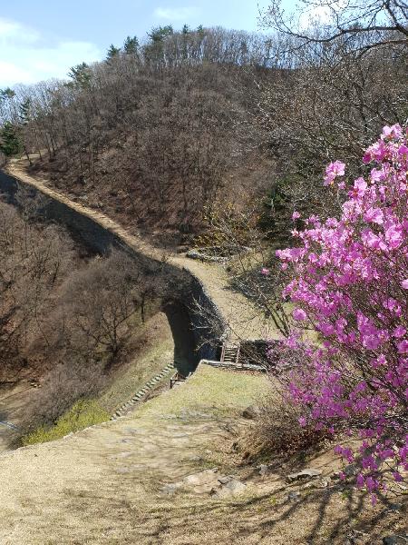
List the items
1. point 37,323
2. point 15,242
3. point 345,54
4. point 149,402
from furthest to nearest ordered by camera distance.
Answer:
point 15,242, point 37,323, point 149,402, point 345,54

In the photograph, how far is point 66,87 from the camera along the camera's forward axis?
6675cm

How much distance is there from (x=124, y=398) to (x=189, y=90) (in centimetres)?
4595

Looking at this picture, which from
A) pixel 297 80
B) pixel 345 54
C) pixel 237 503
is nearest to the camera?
pixel 237 503

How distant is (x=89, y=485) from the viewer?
237 inches

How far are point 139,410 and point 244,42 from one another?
74.8 meters

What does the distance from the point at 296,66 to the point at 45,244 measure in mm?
27294

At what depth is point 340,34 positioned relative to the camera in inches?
221

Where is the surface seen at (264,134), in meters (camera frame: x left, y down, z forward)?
(-1.14, -2.59, 7.96)

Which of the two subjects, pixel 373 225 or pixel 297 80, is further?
pixel 297 80

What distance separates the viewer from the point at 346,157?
6992 millimetres

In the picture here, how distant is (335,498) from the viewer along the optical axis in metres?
4.45

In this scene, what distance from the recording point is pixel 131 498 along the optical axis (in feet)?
18.0

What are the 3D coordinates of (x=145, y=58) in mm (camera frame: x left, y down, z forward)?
(9587, -35004, 69125)

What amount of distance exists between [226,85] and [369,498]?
56.1m

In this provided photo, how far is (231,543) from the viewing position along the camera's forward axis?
4.00 meters

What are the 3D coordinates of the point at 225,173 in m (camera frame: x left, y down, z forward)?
(-2.02, -9.31, 39.91)

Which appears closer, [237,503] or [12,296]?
[237,503]

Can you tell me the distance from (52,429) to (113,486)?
10.1 meters

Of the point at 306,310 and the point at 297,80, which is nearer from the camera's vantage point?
the point at 306,310

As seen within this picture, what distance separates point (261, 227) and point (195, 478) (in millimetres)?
24175

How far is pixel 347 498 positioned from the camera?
4.39 metres

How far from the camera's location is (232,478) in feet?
18.9
